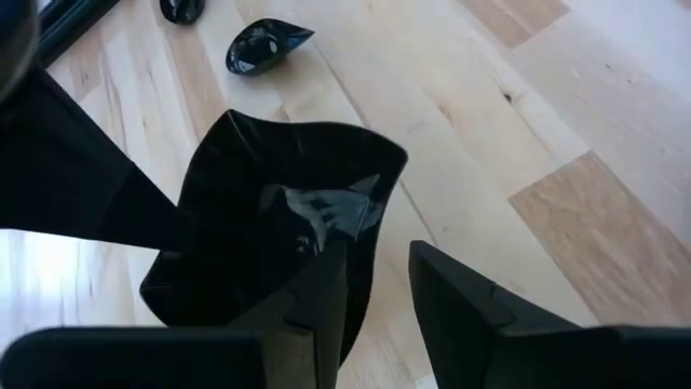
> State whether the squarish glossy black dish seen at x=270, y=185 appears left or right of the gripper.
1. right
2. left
2. left
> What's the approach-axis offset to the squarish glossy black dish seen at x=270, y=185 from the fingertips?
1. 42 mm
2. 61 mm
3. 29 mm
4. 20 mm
1. 42 mm
